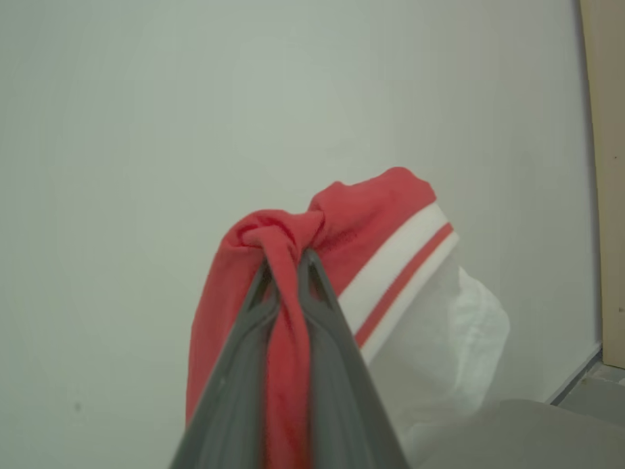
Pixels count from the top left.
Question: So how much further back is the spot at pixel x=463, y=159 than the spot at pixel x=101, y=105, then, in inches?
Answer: ~13.4 inches

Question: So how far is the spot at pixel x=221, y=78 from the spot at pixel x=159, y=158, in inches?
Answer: ~5.4 inches

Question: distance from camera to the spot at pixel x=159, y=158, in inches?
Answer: ~15.8 inches

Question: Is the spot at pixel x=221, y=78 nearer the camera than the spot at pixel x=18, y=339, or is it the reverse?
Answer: the spot at pixel x=18, y=339

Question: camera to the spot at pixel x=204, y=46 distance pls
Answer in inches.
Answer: ~16.7 inches

